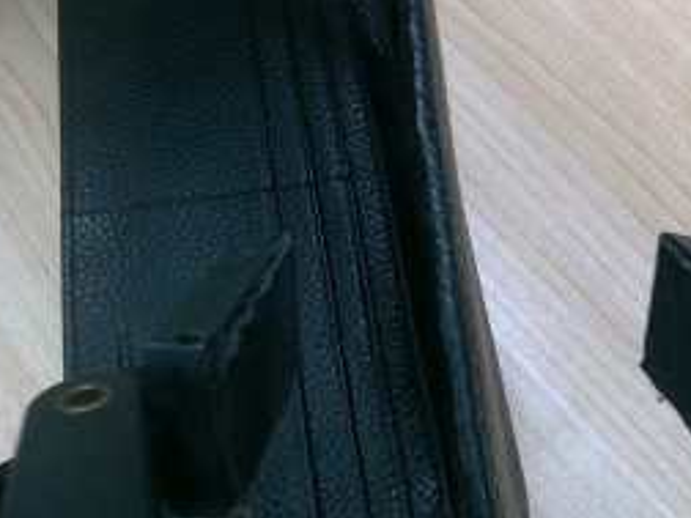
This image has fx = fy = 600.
| the wallet at <256, 223> camera distance | 15.7 cm |
| viewer distance to pixel <338, 245> | 15.5 cm |
| pixel <563, 174> vs pixel <294, 354> nearer camera | Pixel <294, 354> |
| pixel <651, 417> depth estimate | 15.4 cm |
| pixel <634, 439> depth (from camera) | 15.2 cm |
| pixel <651, 417> distance from the wallet at <256, 223> | 11.8 cm |
